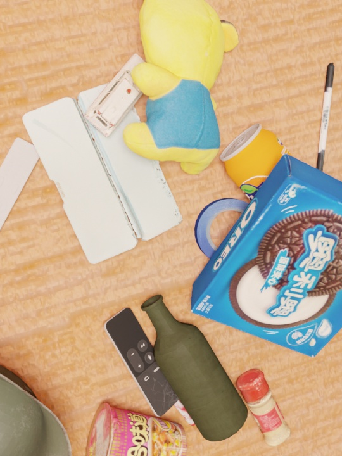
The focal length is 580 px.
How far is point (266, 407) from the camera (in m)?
0.79
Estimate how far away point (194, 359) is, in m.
0.73
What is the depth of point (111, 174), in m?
0.69
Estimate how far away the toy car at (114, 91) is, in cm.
69.1
